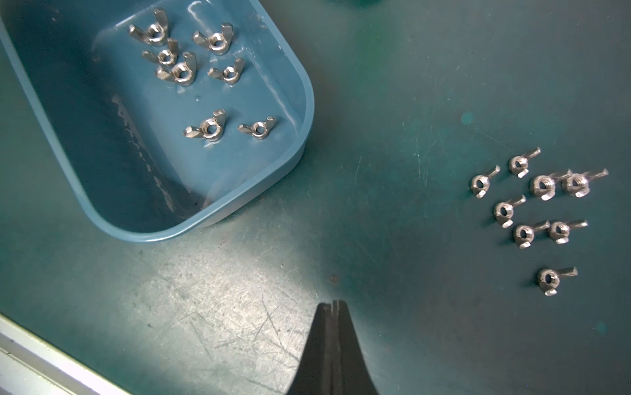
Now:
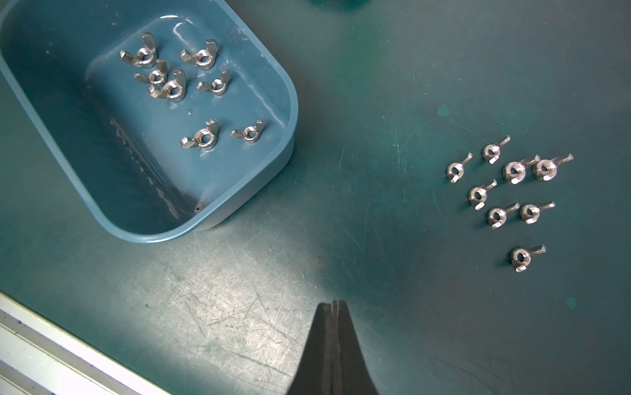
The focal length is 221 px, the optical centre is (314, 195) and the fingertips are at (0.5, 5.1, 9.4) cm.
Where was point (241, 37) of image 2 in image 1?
[259, 24]
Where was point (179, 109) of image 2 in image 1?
[187, 94]
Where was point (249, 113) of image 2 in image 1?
[260, 108]
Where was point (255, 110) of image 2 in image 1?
[266, 104]
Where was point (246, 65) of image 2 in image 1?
[262, 55]
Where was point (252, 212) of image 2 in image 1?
[262, 224]
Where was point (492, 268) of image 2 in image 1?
[516, 289]
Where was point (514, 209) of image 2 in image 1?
[543, 228]
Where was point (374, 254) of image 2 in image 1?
[392, 273]
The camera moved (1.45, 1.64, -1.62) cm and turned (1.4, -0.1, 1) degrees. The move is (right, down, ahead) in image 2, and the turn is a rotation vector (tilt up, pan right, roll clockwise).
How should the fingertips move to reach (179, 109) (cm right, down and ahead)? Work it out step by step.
Match in image 1: (187, 94)
Lens distortion: small
Without the rotation = (187, 94) rotated by (-1.4, 0.1, -1) degrees = (187, 103)
Disparity in x = 187 - 179 = 8 px, too small to triangulate
Depth: about 24.4 cm
Right of the camera: about -14.9 cm
Down from the camera: about -8.9 cm
Offset = (right, down, depth) - fingertips = (-14.9, -8.9, 24.4) - (0.5, 5.1, 9.4) = (-15.4, -14.0, 15.0) cm
Is that point where the fingertips would close? no
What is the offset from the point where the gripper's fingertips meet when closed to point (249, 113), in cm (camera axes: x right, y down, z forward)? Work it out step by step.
Match in image 1: (260, 108)
Lens distortion: small, but non-square pixels can throw off triangulation
Depth: about 24.5 cm
Right of the camera: about -7.2 cm
Down from the camera: about -8.5 cm
Offset = (right, down, depth) - fingertips = (-7.2, -8.5, 24.5) - (0.5, 5.1, 9.4) = (-7.7, -13.6, 15.1) cm
Is that point where the fingertips would close? no
